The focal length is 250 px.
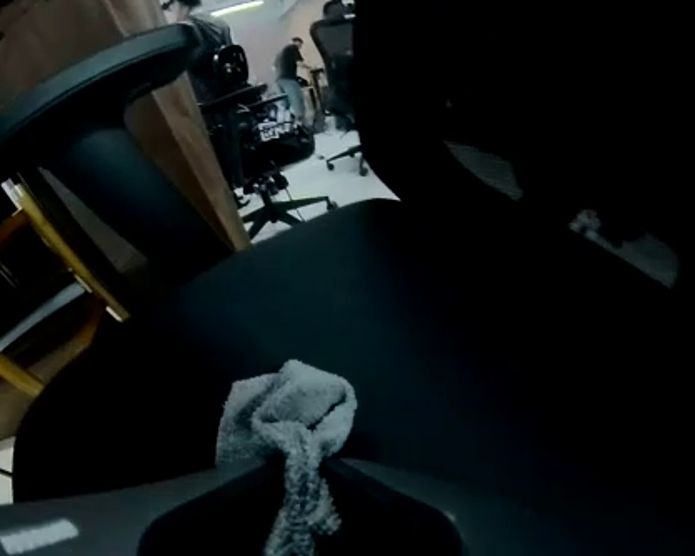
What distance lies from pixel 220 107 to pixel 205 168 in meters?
0.449

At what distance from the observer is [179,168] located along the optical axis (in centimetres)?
39.2

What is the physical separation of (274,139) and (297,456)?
1055 millimetres

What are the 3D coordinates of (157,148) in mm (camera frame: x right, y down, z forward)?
(-320, -245, 361)

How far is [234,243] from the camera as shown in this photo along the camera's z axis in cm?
51.4

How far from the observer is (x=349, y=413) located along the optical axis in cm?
9.9

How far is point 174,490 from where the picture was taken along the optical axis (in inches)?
1.81

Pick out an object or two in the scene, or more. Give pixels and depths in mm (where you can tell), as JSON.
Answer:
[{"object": "chair seat", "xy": [512, 387]}, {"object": "grey cloth", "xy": [289, 410], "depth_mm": 93}]

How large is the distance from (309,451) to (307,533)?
34 millimetres

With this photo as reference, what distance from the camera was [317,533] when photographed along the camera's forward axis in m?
0.065

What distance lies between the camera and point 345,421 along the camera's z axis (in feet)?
0.315

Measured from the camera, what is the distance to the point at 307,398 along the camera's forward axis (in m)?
0.097

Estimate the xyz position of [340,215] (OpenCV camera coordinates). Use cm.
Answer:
(-0.6, -5.8, 23.5)

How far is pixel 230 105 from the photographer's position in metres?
0.747
